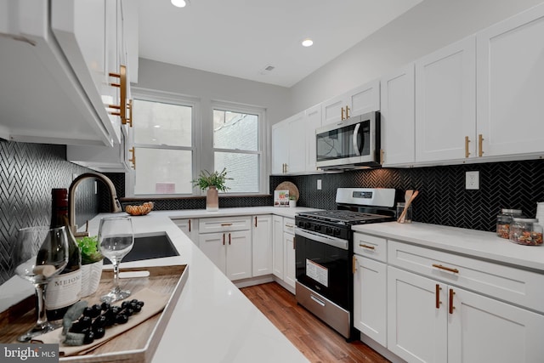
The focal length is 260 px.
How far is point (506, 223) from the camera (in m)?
1.571
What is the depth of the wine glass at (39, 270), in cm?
55.9
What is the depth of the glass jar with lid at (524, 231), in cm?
137.3
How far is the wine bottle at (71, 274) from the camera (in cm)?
62.7
